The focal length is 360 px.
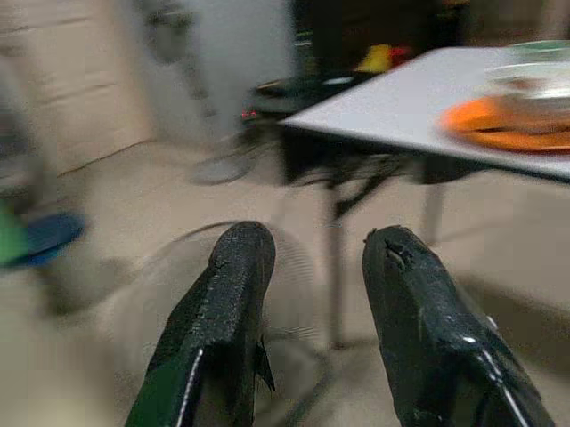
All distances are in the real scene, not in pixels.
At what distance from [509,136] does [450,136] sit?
85 mm

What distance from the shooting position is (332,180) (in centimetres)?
75.7

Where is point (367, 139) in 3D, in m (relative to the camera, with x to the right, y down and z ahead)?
(0.128, -0.120, 0.589)

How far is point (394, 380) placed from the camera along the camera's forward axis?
0.240 ft

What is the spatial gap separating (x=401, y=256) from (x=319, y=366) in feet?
3.161

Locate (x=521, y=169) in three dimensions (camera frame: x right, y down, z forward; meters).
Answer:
(0.285, -0.053, 0.441)

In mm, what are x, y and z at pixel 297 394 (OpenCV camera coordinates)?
(24, 451, 899)

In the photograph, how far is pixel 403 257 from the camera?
0.247ft

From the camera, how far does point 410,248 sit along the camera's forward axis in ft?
0.256

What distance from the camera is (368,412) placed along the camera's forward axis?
0.857 meters

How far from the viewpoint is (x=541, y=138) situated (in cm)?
45.5

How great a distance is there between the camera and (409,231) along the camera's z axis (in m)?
0.093

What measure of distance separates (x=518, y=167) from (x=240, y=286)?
47.8cm

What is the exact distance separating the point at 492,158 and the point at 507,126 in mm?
51

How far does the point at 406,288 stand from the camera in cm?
6.9

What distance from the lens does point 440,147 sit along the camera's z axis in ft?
1.688

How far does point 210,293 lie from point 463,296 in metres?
0.046

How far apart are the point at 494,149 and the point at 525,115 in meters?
0.055
